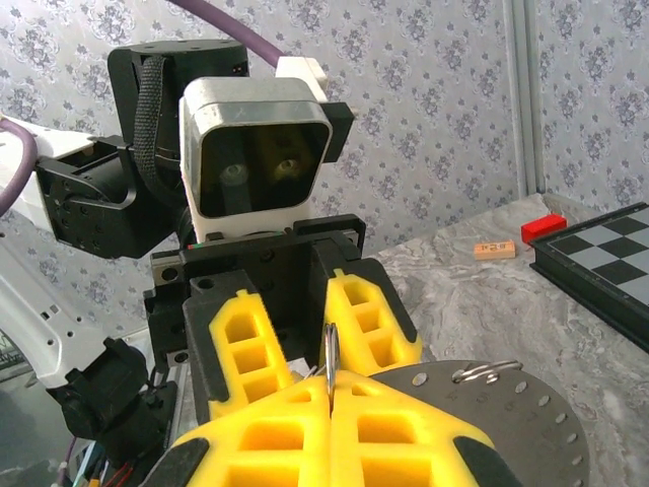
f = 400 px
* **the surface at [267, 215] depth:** 0.165 m
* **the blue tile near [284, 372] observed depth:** not in this picture
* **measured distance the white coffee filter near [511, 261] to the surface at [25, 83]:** not visible
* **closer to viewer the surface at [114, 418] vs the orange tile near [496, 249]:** the surface at [114, 418]
